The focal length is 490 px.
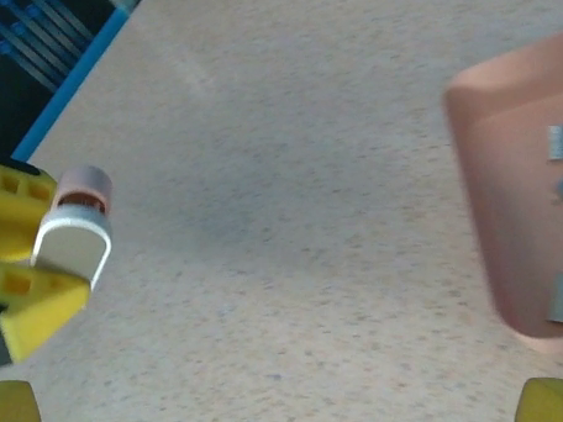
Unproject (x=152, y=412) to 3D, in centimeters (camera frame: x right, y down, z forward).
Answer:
(-9.4, 14.7, 34.4)

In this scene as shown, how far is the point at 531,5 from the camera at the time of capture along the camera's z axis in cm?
37.4

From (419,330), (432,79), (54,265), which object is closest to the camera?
(54,265)

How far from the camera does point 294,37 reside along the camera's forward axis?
50.6 cm

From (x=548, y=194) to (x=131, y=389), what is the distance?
0.320 metres

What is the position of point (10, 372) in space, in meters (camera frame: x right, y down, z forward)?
(-0.259, 0.154, 0.447)

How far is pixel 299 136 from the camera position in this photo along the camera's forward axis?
0.423 metres

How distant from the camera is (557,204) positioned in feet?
0.929

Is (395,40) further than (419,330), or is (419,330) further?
(395,40)

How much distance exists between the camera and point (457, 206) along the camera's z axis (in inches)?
12.40

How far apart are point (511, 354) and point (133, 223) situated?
35.0cm

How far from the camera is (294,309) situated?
13.12 inches

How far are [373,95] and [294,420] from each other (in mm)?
260

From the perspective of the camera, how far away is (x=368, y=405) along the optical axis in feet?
0.903

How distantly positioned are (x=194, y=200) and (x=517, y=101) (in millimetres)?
274

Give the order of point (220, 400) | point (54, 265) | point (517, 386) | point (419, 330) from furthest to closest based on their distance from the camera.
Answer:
point (220, 400) > point (419, 330) > point (517, 386) > point (54, 265)

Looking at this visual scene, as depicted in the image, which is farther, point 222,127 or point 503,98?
point 222,127

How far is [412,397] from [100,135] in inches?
19.43

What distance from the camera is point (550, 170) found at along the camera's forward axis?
29.5cm

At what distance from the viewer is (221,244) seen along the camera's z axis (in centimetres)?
39.9

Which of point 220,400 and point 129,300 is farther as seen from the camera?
point 129,300

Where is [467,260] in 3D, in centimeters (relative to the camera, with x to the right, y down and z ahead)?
(11.2, 3.0, 29.3)

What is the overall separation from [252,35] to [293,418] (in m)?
0.417
